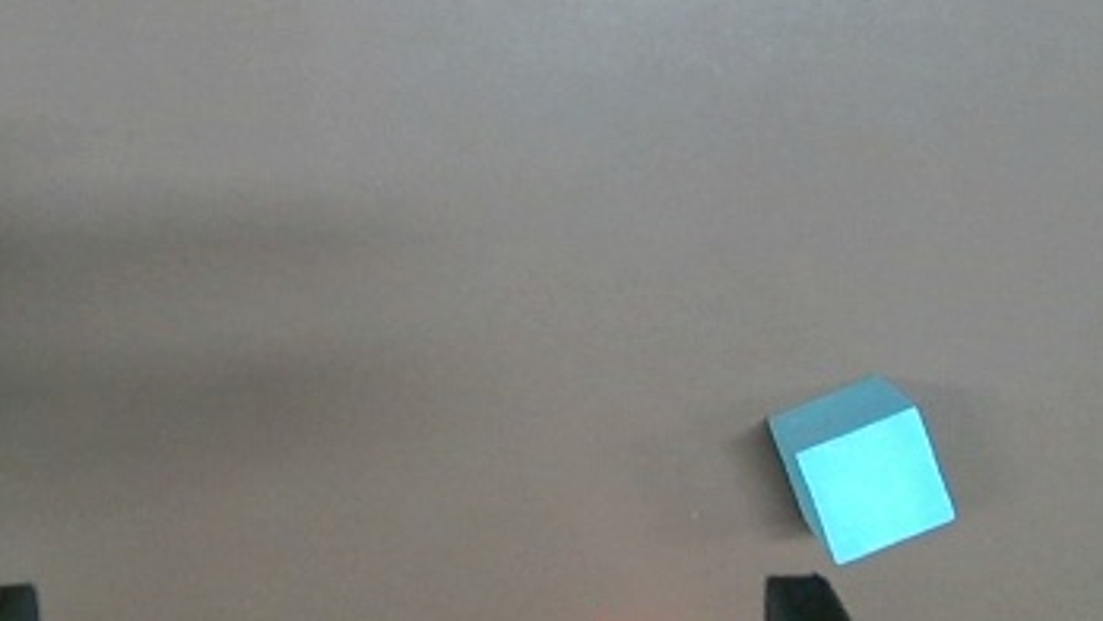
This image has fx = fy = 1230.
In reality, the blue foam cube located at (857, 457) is 6.7 centimetres wide.
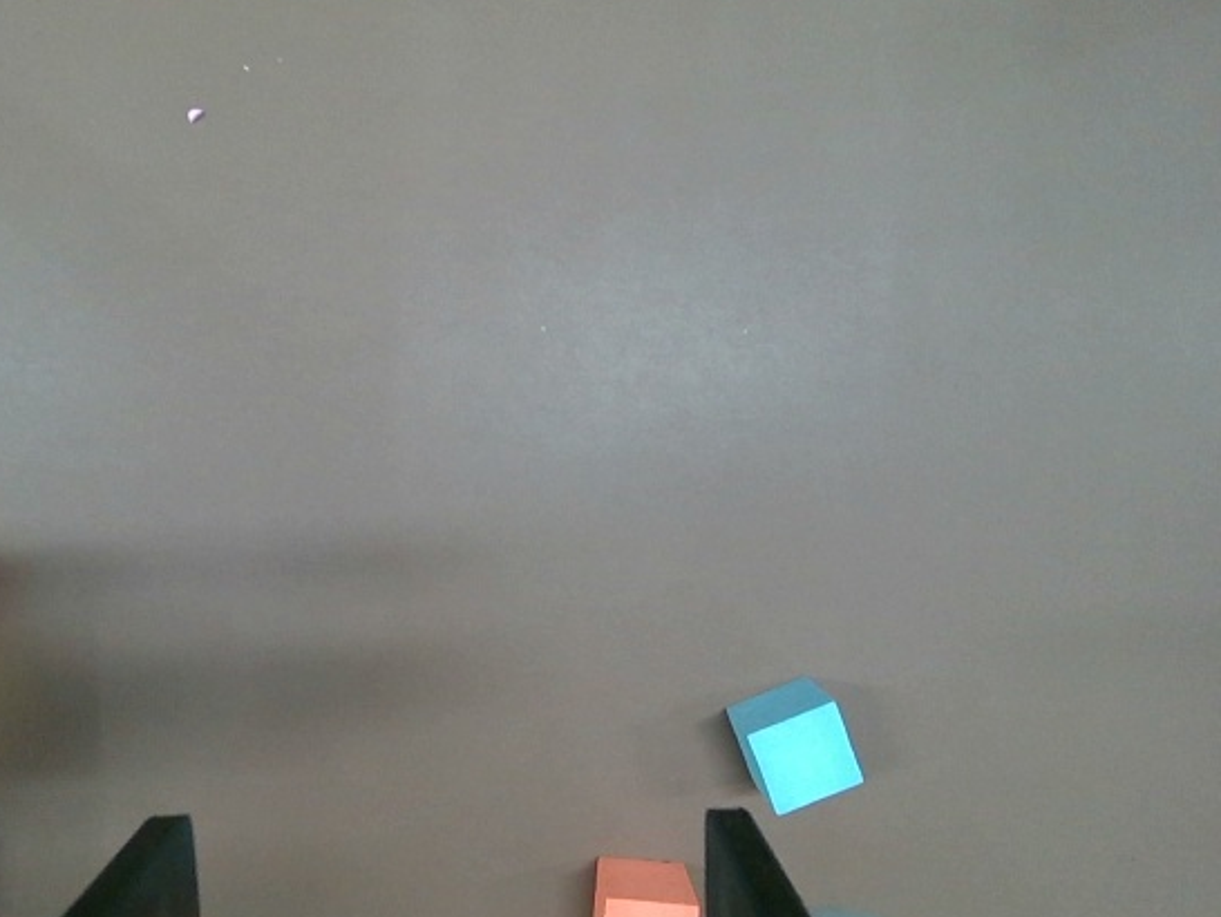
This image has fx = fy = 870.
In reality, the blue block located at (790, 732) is 6.7 centimetres wide.
